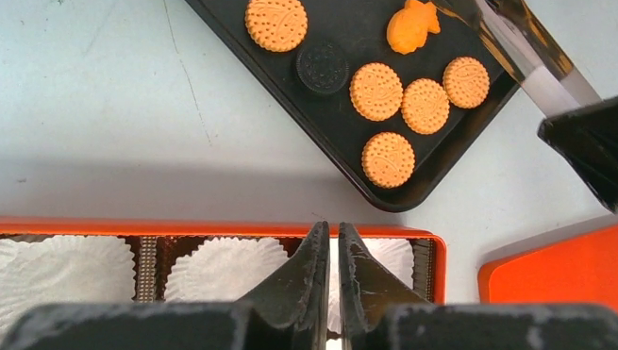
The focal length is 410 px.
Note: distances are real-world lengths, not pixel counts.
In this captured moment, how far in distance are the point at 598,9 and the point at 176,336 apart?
562 millimetres

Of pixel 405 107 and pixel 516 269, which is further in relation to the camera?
pixel 516 269

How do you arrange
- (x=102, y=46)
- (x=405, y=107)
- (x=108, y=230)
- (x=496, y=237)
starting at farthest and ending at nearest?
1. (x=496, y=237)
2. (x=405, y=107)
3. (x=102, y=46)
4. (x=108, y=230)

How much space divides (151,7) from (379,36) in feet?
0.60

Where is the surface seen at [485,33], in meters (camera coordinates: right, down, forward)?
(0.115, -0.092, 0.257)

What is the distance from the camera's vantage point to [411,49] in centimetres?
35.1

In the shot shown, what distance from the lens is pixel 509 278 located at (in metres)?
0.39

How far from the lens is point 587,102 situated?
261mm

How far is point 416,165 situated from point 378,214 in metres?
0.06

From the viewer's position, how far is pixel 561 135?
243 millimetres

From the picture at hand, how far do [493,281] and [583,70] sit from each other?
0.840 ft

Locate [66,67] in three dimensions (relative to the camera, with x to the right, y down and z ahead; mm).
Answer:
(-164, -73, 287)

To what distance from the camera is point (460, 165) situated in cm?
37.8

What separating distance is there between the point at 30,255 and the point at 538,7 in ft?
1.64

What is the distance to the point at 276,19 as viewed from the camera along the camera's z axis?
0.32 m

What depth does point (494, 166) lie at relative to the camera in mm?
390

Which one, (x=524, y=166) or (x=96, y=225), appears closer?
(x=96, y=225)

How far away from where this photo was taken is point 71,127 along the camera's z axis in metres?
0.29

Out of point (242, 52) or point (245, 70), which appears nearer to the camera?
point (242, 52)

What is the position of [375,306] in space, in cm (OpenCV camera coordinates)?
(1.3, 2.5, 7.5)

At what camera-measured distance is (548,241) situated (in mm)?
409

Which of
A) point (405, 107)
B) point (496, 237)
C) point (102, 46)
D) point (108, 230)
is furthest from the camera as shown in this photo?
point (496, 237)

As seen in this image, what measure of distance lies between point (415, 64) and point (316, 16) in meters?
0.10
